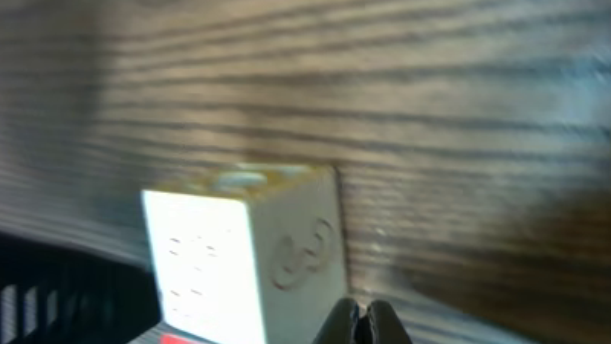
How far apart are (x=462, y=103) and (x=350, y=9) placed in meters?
0.030

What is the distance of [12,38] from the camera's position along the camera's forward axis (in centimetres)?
19.2

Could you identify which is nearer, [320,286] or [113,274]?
[320,286]

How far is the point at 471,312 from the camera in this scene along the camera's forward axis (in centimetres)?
9.8

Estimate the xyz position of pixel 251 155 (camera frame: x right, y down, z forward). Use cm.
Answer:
(-1.3, -0.4, 12.7)

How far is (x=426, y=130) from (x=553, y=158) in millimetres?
24

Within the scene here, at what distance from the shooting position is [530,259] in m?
0.087

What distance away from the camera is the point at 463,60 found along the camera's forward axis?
8.7 cm

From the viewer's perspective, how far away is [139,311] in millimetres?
147

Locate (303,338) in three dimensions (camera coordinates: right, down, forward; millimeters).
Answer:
(0, 34, 103)

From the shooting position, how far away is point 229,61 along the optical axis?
0.124m

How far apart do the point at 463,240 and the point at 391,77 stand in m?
0.035

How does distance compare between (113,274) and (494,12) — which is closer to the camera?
(494,12)

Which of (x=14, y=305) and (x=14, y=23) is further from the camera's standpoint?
(x=14, y=23)

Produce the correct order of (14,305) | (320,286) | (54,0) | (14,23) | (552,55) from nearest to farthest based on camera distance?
(552,55) → (320,286) → (14,305) → (54,0) → (14,23)

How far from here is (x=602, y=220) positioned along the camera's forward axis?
0.256 ft

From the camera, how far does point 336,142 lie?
0.109 metres

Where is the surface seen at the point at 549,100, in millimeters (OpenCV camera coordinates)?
(41, -12, 79)

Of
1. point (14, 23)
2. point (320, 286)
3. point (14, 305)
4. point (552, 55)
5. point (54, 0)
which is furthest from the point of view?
point (14, 23)

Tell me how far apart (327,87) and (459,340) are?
2.35 inches

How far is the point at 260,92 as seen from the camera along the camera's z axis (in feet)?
0.394
